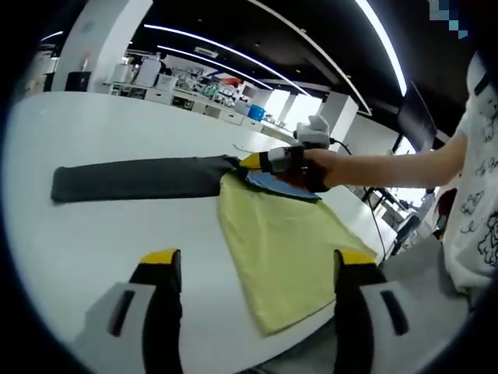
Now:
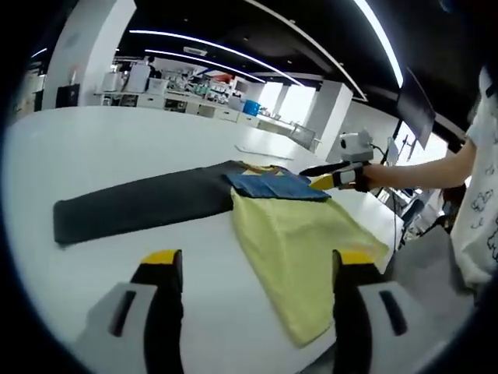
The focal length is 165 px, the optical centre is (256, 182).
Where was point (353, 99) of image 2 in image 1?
[358, 112]
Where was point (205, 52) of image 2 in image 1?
[215, 54]
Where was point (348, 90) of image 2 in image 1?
[354, 103]
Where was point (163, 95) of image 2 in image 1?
[171, 92]
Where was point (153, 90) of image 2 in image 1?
[162, 86]
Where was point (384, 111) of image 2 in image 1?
[386, 126]
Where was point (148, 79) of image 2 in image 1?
[157, 75]
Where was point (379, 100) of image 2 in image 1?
[383, 114]
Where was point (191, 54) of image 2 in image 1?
[202, 54]
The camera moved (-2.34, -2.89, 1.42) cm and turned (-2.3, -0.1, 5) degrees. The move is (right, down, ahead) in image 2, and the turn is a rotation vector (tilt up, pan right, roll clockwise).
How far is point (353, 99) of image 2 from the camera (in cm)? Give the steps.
Same point in image 1: (358, 112)
Lens distortion: too large to triangulate
Depth ~ 451.1 cm
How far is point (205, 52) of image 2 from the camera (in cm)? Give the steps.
Same point in image 1: (215, 54)
Lens distortion: too large to triangulate
Depth ~ 455.4 cm
